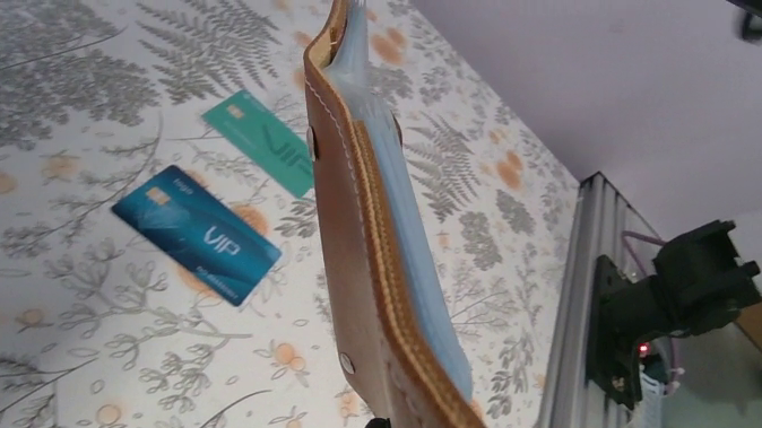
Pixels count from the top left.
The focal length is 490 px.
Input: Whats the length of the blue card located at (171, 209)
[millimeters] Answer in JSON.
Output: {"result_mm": 85}
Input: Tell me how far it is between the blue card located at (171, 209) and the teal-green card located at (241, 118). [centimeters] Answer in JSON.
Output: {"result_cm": 10.3}
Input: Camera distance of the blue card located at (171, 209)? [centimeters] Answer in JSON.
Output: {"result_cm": 28.2}
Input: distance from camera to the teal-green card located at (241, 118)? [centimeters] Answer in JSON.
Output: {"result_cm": 35.1}
